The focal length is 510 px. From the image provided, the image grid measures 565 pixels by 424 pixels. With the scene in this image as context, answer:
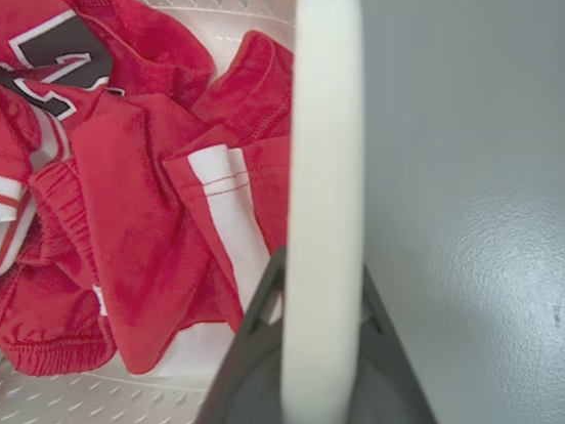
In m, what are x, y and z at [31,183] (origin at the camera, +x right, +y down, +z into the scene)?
(-0.092, -0.010, 0.187)

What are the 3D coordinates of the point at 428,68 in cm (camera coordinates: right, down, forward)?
(8.0, -7.8, 27.1)

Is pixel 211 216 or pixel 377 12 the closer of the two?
pixel 211 216

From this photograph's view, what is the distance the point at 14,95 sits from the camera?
0.20 metres

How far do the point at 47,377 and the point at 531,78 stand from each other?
0.28 m

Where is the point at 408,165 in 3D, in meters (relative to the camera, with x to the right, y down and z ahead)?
(0.069, -0.025, 0.269)

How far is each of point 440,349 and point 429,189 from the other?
8.4 cm

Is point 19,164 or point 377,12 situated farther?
point 377,12

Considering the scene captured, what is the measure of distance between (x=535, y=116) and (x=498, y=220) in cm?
5.7

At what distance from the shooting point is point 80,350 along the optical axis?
0.22 m

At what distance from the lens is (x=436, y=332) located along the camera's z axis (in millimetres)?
258

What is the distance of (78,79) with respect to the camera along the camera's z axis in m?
0.21

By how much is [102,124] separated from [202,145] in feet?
0.12

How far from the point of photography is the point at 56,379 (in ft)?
0.76

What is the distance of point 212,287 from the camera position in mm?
203

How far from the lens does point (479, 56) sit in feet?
0.87

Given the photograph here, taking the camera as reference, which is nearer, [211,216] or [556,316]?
[211,216]

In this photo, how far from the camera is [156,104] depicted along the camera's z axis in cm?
19.3

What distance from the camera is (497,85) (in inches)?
10.25

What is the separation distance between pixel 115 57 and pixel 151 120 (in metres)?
0.04

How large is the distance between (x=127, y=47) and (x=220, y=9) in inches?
1.63
